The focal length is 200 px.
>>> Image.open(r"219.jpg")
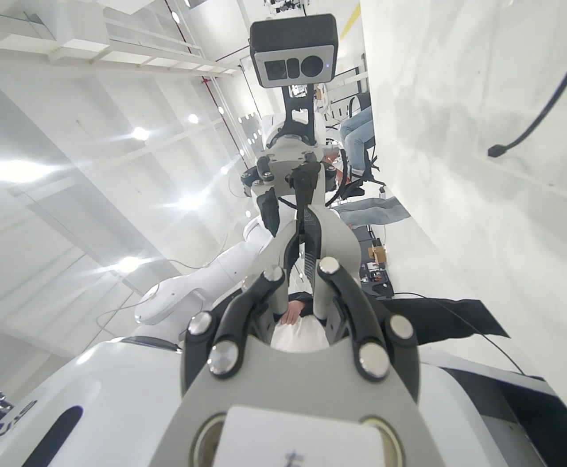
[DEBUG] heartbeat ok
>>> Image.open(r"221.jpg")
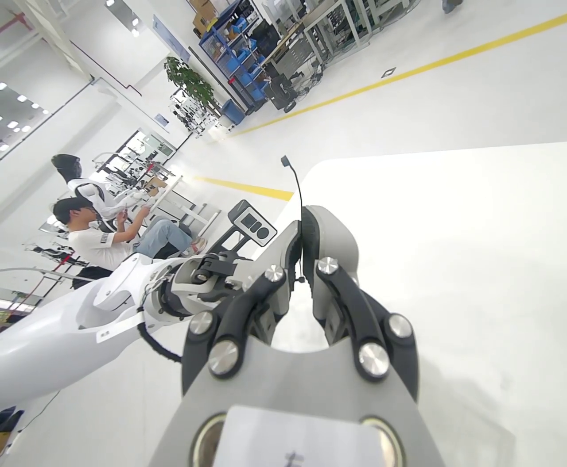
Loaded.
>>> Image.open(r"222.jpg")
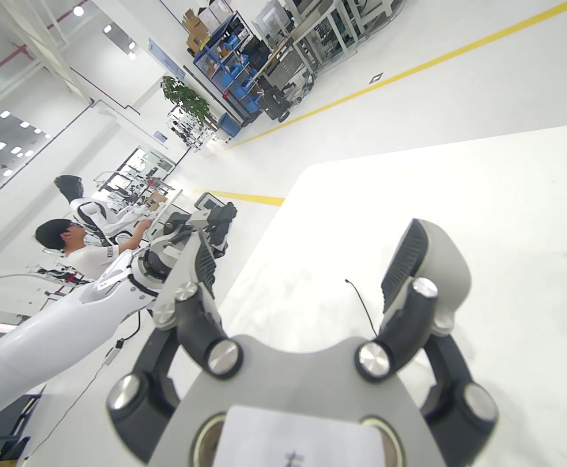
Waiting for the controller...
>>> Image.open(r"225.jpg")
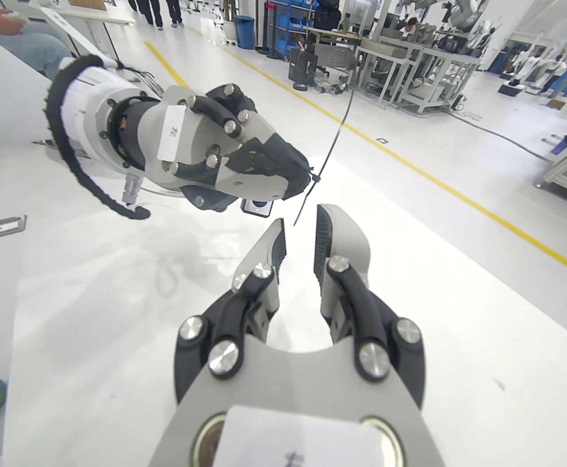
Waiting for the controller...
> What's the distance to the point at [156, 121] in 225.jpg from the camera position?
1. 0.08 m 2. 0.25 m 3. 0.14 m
3. 0.14 m
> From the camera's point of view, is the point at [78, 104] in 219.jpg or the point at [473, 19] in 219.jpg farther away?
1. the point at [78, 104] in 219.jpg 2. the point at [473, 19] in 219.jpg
1. the point at [78, 104] in 219.jpg
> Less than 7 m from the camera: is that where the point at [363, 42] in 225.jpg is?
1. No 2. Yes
2. Yes
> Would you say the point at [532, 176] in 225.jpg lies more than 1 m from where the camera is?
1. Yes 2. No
1. Yes
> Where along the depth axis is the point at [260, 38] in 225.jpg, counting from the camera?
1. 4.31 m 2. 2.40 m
1. 4.31 m
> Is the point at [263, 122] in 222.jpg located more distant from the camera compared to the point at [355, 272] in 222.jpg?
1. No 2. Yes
2. Yes
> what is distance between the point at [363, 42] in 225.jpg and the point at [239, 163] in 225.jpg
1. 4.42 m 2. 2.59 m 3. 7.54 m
1. 4.42 m
